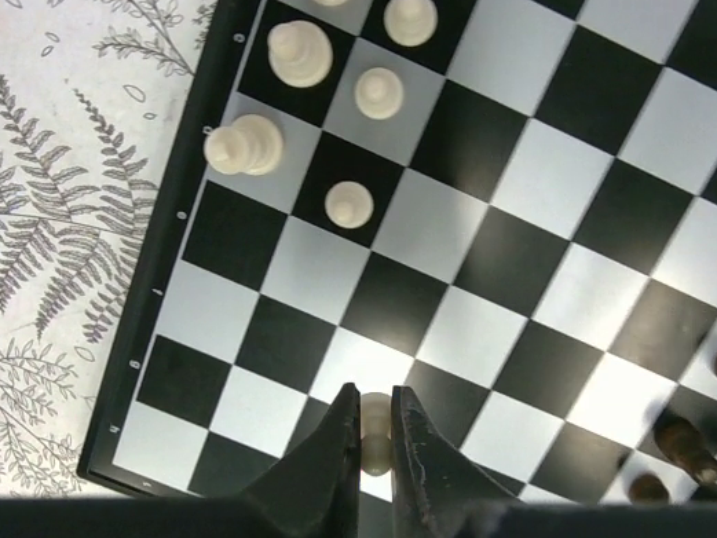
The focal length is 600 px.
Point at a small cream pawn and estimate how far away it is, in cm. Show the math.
Position in the image: (403, 30)
Edges: (384, 18), (436, 18)
Size in pixels = 436 - 384 = 52 px
Real size ≈ 1.6 cm
Distance = focal length · real size / size in pixels = 600 · 1.6 / 52 = 18.5 cm
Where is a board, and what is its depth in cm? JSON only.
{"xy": [626, 121], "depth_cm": 19.8}
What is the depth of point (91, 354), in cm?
25.1
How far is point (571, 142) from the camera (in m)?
0.201
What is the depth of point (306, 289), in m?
0.220
